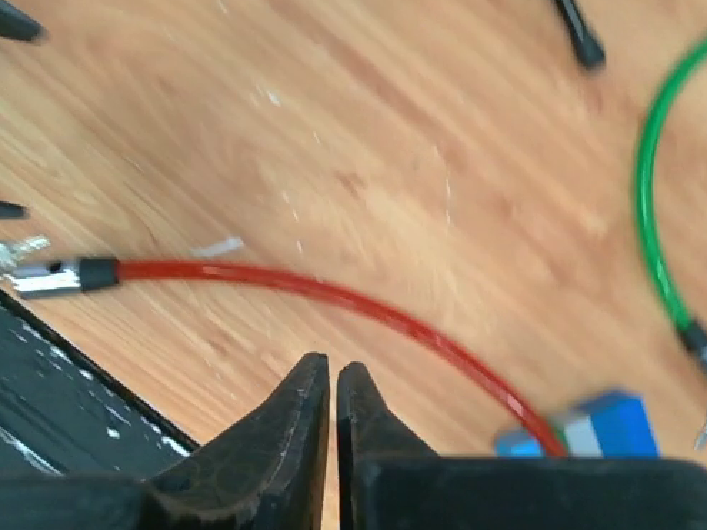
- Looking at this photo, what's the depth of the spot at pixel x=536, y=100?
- Somewhere near 435mm.
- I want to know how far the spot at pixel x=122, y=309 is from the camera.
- The depth is 405mm.
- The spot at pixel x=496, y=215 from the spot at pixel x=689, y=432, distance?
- My estimate is 216mm.
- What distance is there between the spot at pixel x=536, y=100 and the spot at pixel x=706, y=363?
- Looks like 221mm.
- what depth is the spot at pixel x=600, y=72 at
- 440mm.
